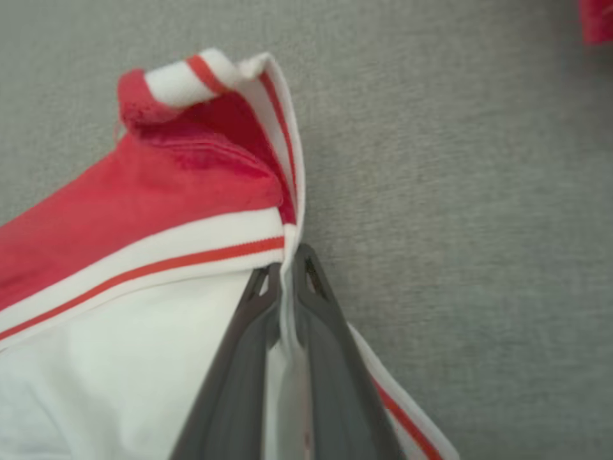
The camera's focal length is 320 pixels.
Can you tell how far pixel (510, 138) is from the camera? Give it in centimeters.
11.0 cm from the camera.
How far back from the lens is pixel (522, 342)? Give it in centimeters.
The camera is 9.8 cm from pixel (522, 342).
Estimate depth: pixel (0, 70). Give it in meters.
Its depth is about 0.197 m.
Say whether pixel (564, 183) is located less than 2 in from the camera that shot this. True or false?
false
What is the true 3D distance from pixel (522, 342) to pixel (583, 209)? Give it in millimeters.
Estimated: 45 mm.
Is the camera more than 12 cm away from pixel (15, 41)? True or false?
true
